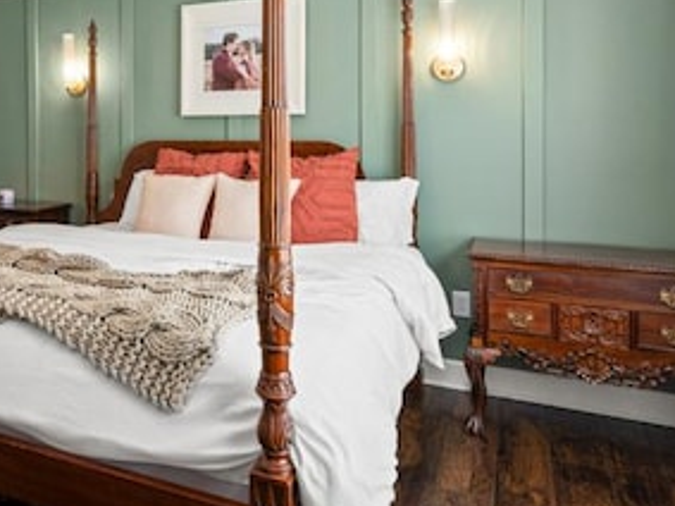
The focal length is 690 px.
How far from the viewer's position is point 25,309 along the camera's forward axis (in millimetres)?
1806

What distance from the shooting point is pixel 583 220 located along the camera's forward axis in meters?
3.54

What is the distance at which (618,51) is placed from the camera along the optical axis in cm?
339

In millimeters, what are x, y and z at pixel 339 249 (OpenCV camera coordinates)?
(-5, -25, 3102)

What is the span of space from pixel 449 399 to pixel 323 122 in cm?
153

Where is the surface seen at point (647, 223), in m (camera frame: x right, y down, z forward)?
(1.35, -0.16, 3.48)

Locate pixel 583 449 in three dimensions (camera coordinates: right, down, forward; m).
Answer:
(0.93, 0.75, 3.16)

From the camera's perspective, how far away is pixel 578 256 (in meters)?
3.13

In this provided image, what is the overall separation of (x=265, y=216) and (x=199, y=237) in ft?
6.29

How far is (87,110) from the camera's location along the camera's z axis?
4195mm

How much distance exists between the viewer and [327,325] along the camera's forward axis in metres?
1.96

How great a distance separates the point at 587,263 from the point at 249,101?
1.92 meters

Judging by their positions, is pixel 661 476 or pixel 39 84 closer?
pixel 661 476

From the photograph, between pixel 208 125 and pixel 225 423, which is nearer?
pixel 225 423

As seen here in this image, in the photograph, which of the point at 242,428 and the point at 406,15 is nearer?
the point at 242,428

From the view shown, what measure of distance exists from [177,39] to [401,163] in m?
1.55

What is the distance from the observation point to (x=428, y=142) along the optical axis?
3681 mm

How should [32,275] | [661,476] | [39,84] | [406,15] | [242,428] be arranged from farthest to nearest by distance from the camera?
1. [39,84]
2. [406,15]
3. [661,476]
4. [32,275]
5. [242,428]

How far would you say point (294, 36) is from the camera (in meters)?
3.77

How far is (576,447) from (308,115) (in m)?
1.97

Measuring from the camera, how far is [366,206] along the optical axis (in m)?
3.44

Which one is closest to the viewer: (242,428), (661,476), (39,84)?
(242,428)

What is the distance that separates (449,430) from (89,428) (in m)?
1.90
